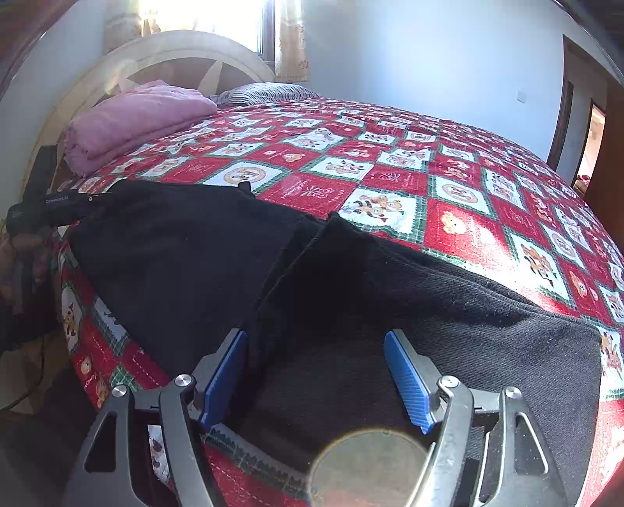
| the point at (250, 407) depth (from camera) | 10.2 cm. |
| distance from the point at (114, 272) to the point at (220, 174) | 18.3 cm. |
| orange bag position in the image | Not visible. |
